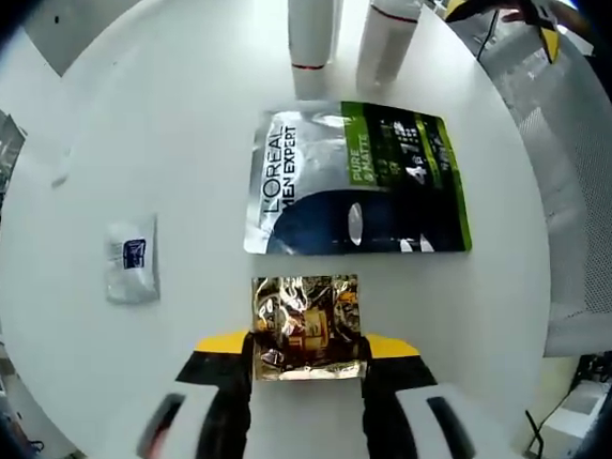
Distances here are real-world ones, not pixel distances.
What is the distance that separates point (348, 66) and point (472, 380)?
0.295m

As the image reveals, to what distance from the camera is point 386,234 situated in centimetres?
13.4

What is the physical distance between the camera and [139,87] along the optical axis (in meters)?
0.176

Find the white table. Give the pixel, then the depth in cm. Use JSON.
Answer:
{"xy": [152, 128], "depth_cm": 15.8}

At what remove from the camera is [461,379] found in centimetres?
11.2

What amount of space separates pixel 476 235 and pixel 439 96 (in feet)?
0.459

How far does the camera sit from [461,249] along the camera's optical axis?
134 mm

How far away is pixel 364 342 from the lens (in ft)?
0.319

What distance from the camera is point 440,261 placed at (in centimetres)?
13.2

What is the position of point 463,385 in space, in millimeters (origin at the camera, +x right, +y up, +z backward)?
(124, -121, -111)

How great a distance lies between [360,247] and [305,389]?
96 mm

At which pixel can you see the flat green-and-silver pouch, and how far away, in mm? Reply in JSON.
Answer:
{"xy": [355, 180], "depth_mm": 140}

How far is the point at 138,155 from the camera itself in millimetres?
152

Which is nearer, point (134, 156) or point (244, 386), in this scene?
point (244, 386)

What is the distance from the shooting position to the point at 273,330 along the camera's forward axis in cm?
12.1

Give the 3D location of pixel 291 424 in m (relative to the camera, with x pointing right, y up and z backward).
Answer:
(-0.010, -0.129, -0.108)

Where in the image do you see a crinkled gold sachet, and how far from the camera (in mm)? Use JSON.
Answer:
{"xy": [305, 326], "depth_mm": 122}

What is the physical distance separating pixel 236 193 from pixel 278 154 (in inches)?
1.49

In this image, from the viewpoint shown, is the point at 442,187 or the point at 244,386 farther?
the point at 442,187
